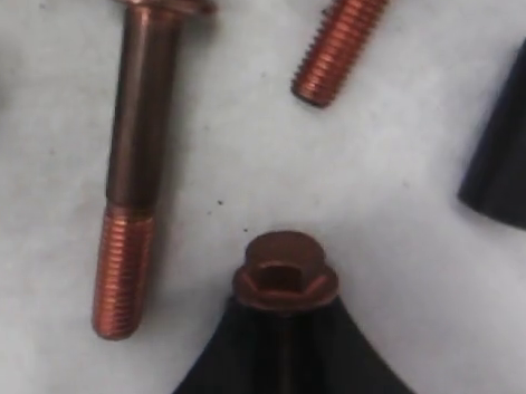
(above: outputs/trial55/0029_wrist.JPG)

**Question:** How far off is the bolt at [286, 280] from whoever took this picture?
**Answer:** That's 0.10 metres.

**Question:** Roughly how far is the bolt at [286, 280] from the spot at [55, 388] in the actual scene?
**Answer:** It comes to 0.05 metres.

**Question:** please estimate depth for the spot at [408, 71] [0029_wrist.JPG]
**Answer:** About 0.10 metres from the camera.

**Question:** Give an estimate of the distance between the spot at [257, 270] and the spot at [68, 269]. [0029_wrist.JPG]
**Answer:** About 0.04 metres, straight-line.

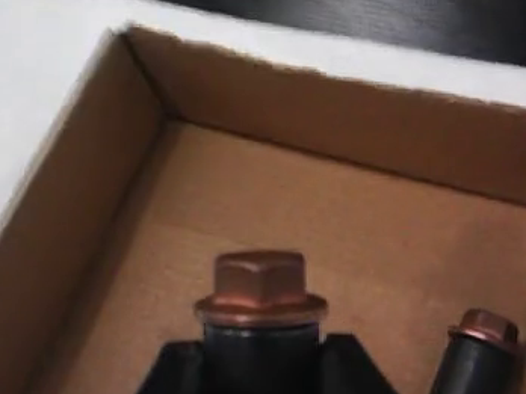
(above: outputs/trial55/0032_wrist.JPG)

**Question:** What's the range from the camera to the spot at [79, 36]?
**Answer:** Depth: 0.28 metres.

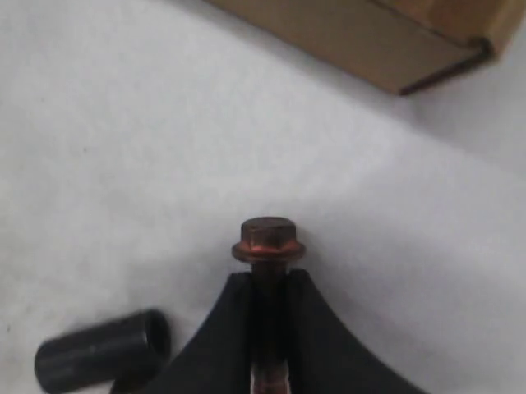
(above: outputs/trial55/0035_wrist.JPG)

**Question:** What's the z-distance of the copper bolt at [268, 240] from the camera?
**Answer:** 0.10 metres, roughly.

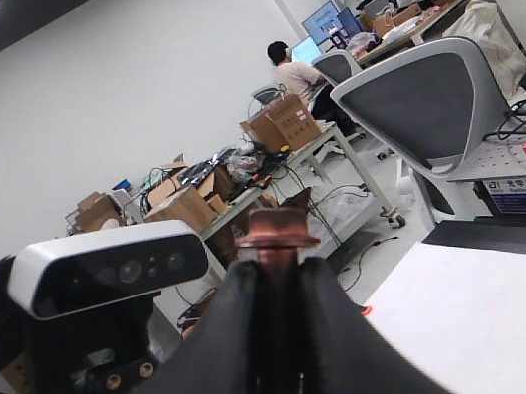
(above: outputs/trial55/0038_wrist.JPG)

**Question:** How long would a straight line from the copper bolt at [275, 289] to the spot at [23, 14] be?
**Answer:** Estimated: 4.85 metres.

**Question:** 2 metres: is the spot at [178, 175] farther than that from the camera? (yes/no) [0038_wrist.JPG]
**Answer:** Yes

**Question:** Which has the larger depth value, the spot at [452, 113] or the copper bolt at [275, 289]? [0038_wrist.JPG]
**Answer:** The spot at [452, 113] is more distant.

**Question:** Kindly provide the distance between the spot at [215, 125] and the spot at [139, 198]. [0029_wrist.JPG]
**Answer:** Straight line: 0.02 metres.

